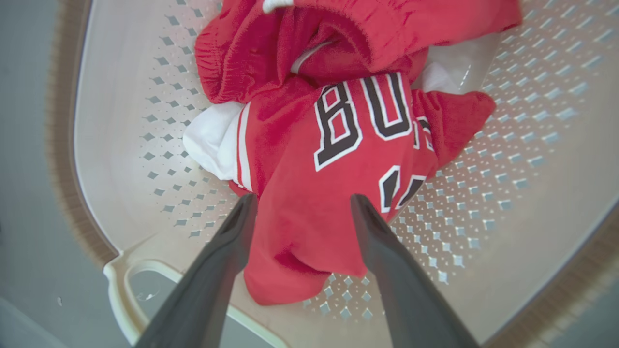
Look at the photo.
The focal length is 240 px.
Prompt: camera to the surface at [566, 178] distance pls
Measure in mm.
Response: 93 mm

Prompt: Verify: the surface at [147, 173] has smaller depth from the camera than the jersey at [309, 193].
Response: no

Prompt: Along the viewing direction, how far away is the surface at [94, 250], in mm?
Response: 117 mm

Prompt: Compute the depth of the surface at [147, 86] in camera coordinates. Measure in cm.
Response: 14.6 cm

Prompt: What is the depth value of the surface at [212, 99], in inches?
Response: 6.9 in

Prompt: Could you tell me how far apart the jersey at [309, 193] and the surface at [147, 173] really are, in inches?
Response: 4.8 in

